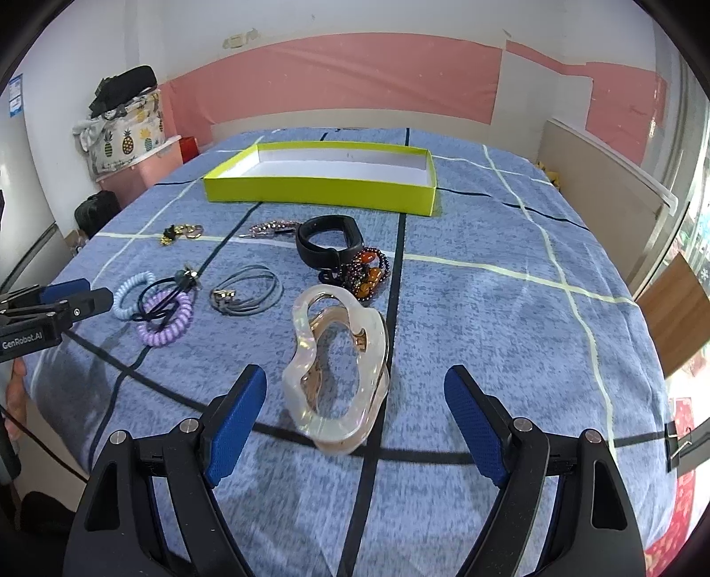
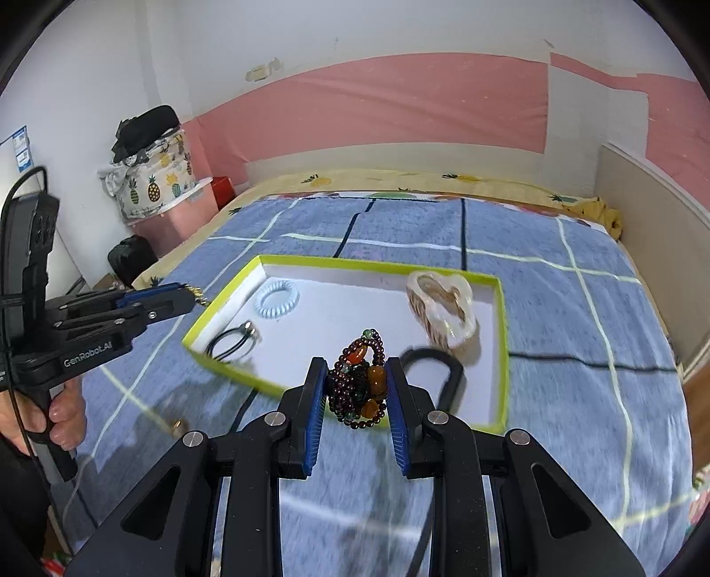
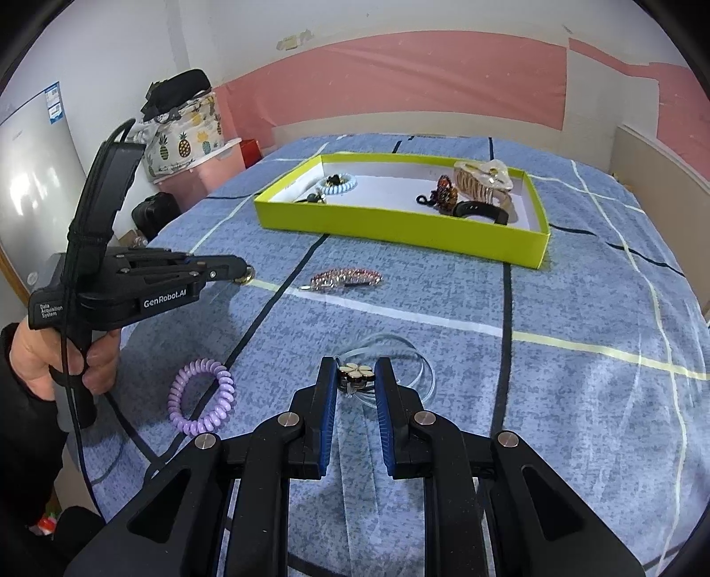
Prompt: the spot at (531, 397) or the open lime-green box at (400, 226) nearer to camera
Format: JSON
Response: {"estimate": "spot at (531, 397)"}

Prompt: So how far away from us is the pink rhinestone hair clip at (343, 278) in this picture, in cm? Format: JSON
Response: {"estimate_cm": 20.0}

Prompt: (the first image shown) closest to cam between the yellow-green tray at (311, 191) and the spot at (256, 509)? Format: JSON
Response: {"estimate": "spot at (256, 509)"}

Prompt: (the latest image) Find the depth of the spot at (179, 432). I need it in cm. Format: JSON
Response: {"estimate_cm": 12.7}

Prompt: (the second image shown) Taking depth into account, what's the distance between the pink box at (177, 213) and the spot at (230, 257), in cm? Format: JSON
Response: {"estimate_cm": 108.5}

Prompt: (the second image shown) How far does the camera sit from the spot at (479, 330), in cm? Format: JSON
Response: {"estimate_cm": 23.2}

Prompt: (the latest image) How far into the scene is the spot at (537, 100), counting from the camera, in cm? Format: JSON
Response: {"estimate_cm": 80.4}

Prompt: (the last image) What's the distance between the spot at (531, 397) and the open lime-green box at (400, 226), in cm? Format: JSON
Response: {"estimate_cm": 15.7}

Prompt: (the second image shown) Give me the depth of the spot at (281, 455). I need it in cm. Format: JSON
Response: {"estimate_cm": 6.3}

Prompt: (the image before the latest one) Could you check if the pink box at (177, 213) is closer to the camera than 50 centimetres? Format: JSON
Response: {"estimate": false}

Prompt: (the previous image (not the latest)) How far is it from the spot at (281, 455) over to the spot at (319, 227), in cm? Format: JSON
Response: {"estimate_cm": 37.2}

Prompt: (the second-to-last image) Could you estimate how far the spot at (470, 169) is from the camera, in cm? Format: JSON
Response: {"estimate_cm": 112.8}

